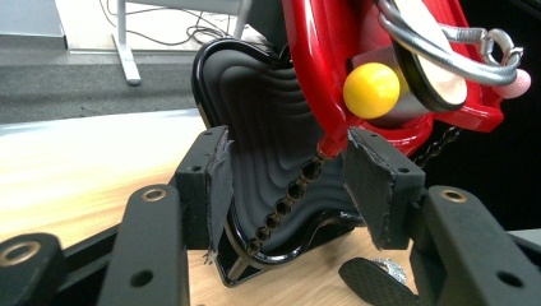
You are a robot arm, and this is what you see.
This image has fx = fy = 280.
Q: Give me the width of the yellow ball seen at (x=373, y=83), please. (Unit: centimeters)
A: 3.0 centimeters
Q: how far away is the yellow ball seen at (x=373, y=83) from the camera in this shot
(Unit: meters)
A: 0.152 meters
